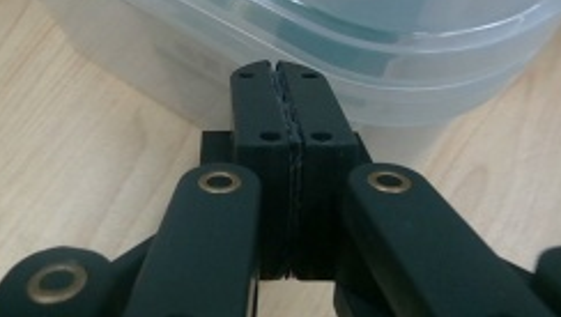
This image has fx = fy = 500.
What's the distance to the surface at <483, 132> from the camera position? (in centimetres) A rough figure will do.
about 20 centimeters
How much distance separates the camera from the surface at <300, 306>? (in centimetres) A rough figure will do.
about 18 centimeters
How far does the camera sit from the surface at <532, 251>? (in centimetres) A rough figure will do.
about 19 centimeters
Tell me if the surface at <116, 122> is beyond 10 centimeters from the camera.
yes
The surface at <364, 228> — depth? (in centimetres) A rough figure will do.
about 7 centimeters
Can you tell how much farther the camera is from the surface at <12, 99> than from the surface at <270, 134>? (in centimetres) A rough figure will do.
about 12 centimeters
what's the real distance the surface at <364, 228> to the surface at <483, 132>
(in centimetres) A rough figure will do.
about 15 centimeters
